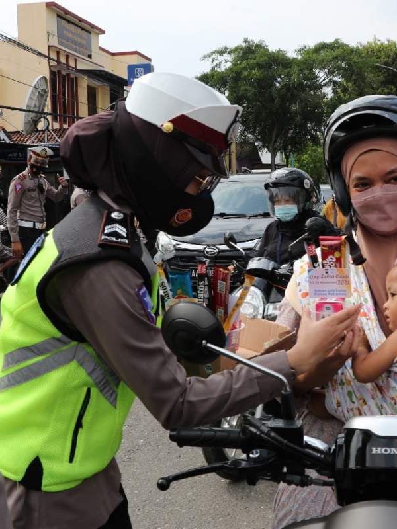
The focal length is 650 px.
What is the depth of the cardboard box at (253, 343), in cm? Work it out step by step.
Edge pixels: (222, 357), (295, 331)
Real span ≈ 25.3 cm
Apparent span = √((295 − 222)² + (357 − 331)²) = 77 px
Distance = focal length × real span ÷ apparent span = 650 × 25.3 ÷ 77 = 213.6 cm
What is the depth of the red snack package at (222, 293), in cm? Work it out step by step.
Edge pixels: (225, 267), (221, 321)
Real span ≈ 34.4 cm
Apparent span = √((225 − 221)² + (321 − 267)²) = 54 px
Distance = focal length × real span ÷ apparent span = 650 × 34.4 ÷ 54 = 414.1 cm
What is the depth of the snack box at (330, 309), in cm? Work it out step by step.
Edge pixels: (314, 312), (345, 300)
Real span ≈ 8.8 cm
Apparent span = √((345 − 314)² + (312 − 300)²) = 33 px
Distance = focal length × real span ÷ apparent span = 650 × 8.8 ÷ 33 = 173.3 cm
